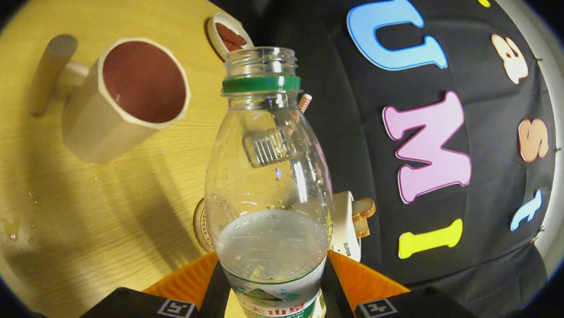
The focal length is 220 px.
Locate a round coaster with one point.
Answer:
[202,226]

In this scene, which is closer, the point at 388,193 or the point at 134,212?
the point at 134,212

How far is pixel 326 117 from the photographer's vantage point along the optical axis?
64.3 centimetres

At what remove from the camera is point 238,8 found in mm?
644

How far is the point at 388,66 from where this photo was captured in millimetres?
550

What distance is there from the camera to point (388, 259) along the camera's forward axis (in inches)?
26.78

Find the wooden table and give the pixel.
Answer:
(68,234)

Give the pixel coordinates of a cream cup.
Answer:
[128,98]

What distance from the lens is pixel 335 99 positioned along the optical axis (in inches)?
24.50

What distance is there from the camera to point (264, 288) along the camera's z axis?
0.092 metres

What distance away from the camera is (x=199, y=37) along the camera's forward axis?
1.370 ft

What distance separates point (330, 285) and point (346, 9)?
808mm

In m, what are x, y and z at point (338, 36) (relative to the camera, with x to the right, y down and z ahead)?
(0.178, -0.446, 0.573)

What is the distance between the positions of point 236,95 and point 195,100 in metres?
0.321

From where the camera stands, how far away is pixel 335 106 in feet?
2.058

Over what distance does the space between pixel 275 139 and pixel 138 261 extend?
8.27 inches

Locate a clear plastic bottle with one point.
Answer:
[268,180]

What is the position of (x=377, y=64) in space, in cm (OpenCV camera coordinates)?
(28.9, -33.0, 55.9)

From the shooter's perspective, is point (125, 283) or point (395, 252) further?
point (395, 252)

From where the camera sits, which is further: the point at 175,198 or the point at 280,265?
the point at 175,198

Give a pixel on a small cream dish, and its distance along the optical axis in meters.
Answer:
[228, 35], 0.508 meters

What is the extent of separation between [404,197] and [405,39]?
58.8 cm
